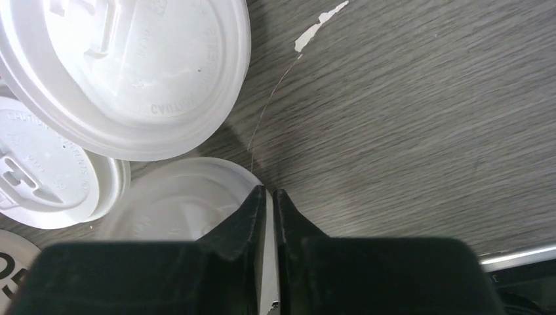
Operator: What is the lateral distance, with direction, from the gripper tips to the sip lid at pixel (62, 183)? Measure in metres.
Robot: Left 0.112 m.
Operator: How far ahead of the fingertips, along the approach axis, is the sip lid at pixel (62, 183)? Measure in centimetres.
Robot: 0.7 cm.
